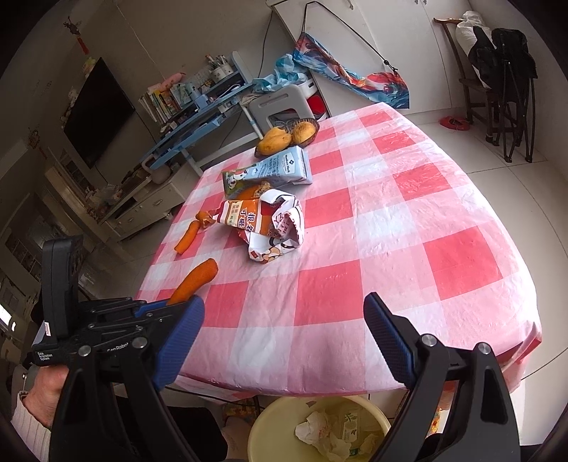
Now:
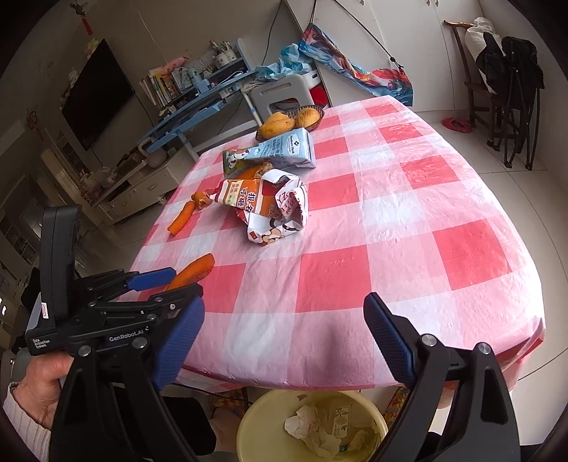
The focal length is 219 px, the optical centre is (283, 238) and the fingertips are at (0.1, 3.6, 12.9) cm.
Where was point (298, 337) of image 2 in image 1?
[297, 348]
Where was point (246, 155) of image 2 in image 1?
[244, 176]
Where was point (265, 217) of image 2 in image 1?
[265, 236]
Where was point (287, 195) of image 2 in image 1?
[282, 216]
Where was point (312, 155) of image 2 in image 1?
[308, 172]
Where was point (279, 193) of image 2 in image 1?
[275, 214]
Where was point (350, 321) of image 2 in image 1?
[344, 332]
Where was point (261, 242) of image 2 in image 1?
[262, 260]
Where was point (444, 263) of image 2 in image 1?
[434, 273]
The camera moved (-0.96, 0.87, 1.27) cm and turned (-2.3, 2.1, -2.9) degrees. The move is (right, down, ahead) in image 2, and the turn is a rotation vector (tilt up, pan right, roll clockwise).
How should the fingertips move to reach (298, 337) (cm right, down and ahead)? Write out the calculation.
In image 1: (297, 348)
Lens distortion: too large to triangulate
Estimated depth ≈ 13.8 cm
Right of the camera ≈ 1.0 cm
Down from the camera ≈ 6.7 cm
From the fingertips = (right, down, depth) - fingertips = (1.0, 6.7, 13.8) - (0.1, 3.6, 12.9) = (0.9, 3.1, 0.9) cm
Between the fingers? no
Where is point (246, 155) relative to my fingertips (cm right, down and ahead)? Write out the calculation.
In image 1: (244, 176)
Lens distortion: small
With the camera's turn undone = (244, 176) rotated by (2.3, -2.1, 2.9) degrees = (239, 164)
Disparity in y = 164 - 155 = 9 px, too small to triangulate
Estimated depth ≈ 25.9 cm
Right of the camera ≈ -4.7 cm
Down from the camera ≈ -10.4 cm
From the fingertips = (right, down, depth) - fingertips = (-4.7, -10.4, 25.9) - (0.1, 3.6, 12.9) = (-4.8, -14.0, 13.0) cm
Between the fingers? no
